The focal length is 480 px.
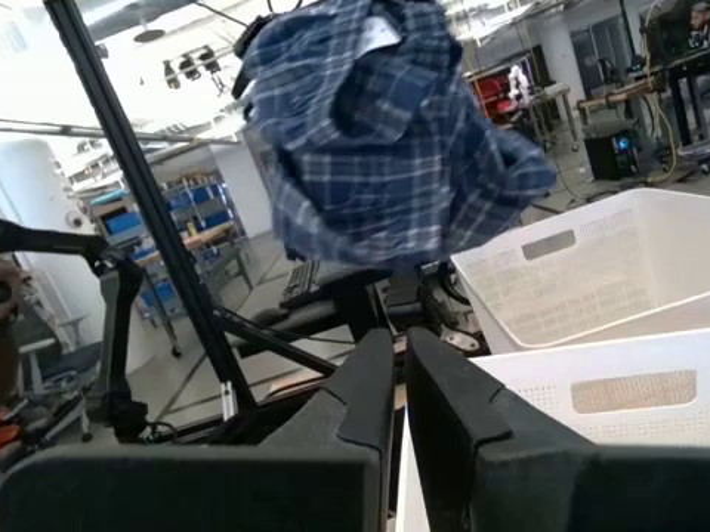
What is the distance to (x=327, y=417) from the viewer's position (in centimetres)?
6.5

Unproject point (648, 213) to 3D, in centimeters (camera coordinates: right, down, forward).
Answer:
(43.6, -7.8, 71.3)

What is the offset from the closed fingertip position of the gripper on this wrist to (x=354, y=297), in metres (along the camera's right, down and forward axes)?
(-0.012, 0.066, 1.163)

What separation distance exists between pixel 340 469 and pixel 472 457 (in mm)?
35

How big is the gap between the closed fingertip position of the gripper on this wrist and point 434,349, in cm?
1.9

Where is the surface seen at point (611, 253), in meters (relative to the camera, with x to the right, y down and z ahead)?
(0.395, -0.019, 0.739)

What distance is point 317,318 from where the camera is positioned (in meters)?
1.289

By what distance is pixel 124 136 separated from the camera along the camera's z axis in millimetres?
809

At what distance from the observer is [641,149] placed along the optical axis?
4.293 m

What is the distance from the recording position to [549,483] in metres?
0.049

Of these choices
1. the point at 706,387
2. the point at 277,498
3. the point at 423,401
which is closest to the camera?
the point at 277,498

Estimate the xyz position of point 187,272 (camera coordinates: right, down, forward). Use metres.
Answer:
(-0.299, 0.012, 0.843)

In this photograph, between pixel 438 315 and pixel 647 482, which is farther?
pixel 438 315

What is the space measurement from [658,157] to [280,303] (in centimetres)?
428.3

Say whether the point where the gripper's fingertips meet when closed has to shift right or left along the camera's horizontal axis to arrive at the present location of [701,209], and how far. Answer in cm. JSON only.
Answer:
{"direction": "right", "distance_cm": 41.3}

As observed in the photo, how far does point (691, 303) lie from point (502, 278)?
0.383m

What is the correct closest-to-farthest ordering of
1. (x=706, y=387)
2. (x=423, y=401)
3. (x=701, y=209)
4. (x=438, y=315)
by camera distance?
(x=423, y=401), (x=706, y=387), (x=701, y=209), (x=438, y=315)

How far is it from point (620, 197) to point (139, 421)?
963 millimetres

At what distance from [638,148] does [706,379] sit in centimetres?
472.0

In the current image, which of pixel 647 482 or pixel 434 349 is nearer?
pixel 647 482

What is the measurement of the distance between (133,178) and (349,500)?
88.4 centimetres

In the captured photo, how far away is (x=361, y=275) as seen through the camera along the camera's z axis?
1.257 m

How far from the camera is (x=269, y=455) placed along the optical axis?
0.035m

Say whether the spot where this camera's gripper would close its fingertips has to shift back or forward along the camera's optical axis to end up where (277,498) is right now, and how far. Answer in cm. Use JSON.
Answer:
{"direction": "back", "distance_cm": 7.5}

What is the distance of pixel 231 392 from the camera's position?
0.870 metres

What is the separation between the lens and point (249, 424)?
87.2 centimetres

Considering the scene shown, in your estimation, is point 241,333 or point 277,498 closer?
point 277,498
